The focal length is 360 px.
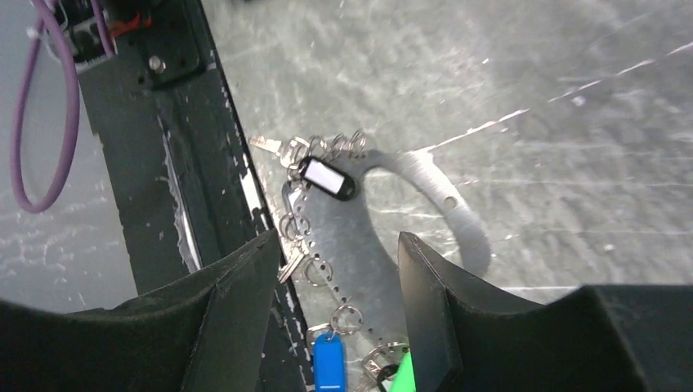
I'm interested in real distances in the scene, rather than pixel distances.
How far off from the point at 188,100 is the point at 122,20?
98mm

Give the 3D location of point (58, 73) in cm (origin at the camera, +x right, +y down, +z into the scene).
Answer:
(-27.1, -11.1, 32.3)

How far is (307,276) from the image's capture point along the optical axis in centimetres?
27.0

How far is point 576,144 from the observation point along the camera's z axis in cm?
26.3

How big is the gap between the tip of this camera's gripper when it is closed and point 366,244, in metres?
0.122

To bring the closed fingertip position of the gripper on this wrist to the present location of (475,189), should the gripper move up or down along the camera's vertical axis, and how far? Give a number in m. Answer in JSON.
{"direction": "up", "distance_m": 0.022}

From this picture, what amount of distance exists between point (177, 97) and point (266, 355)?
227 mm

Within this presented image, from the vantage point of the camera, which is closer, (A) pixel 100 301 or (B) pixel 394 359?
(B) pixel 394 359

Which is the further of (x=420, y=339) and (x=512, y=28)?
(x=512, y=28)

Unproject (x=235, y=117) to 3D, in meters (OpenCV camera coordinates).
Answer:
(-0.100, -0.066, 0.302)

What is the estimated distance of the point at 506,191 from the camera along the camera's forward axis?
0.263 meters

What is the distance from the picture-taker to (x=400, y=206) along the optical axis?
0.888 ft

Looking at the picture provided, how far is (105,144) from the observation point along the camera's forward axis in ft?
0.998

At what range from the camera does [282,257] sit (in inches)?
10.87

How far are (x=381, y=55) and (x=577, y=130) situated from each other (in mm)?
163

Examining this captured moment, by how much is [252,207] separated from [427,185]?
14.0 centimetres

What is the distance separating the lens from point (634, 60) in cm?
26.8

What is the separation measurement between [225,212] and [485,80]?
0.763ft

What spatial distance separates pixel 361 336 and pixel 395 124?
163 millimetres

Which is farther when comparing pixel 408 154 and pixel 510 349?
pixel 408 154

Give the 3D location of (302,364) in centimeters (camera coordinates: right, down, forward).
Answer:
(-3.7, 12.5, 25.9)

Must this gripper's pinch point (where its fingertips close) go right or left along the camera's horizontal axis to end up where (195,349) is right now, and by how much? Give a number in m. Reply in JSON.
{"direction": "left", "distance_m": 0.025}

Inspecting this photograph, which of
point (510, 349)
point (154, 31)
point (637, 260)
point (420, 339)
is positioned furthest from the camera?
point (154, 31)

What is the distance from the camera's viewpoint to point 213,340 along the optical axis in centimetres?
7.8

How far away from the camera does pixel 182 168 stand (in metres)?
0.294

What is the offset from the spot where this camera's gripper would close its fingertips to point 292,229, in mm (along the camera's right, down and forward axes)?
(-42, 8, 128)

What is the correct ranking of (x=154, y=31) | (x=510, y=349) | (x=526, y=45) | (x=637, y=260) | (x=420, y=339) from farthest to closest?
(x=154, y=31), (x=526, y=45), (x=637, y=260), (x=420, y=339), (x=510, y=349)
